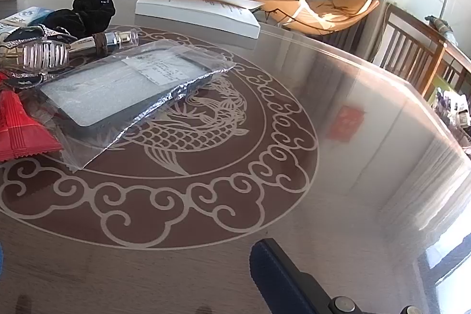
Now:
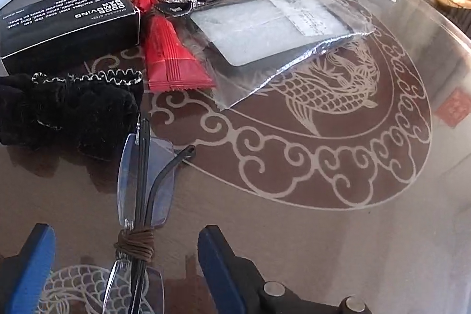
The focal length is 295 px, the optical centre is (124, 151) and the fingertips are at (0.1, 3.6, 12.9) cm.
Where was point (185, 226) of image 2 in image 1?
[53, 298]
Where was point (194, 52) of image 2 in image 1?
[44, 121]
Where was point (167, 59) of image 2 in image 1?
[10, 128]
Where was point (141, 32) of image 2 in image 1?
out of view
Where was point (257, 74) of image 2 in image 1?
[111, 131]
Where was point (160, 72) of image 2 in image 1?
[4, 141]
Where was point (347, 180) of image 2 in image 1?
[229, 209]
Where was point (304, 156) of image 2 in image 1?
[174, 198]
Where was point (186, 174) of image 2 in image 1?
[45, 243]
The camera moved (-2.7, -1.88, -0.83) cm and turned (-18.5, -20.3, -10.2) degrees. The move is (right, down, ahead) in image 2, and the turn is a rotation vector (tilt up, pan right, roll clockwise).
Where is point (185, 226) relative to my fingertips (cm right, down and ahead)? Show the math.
Same point in image 1: (53, 298)
Lens distortion: too large to triangulate
Depth by eye ≈ 15.4 cm
Right of the camera ≈ 3.3 cm
Down from the camera ≈ 4.1 cm
From the fingertips = (right, down, depth) − fingertips = (3.3, 4.1, 15.4) − (0.1, 3.6, 12.9) = (3.2, 0.5, 2.5) cm
Between the fingers? no
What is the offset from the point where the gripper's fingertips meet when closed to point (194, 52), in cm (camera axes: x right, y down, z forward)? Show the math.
Same point in image 1: (44, 121)
Lens distortion: too large to triangulate
Depth by eye ≈ 20.8 cm
Right of the camera ≈ 5.3 cm
Down from the camera ≈ -7.4 cm
From the fingertips = (right, down, depth) − fingertips = (5.3, -7.4, 20.8) − (0.1, 3.6, 12.9) = (5.2, -11.0, 7.9) cm
Between the fingers? no
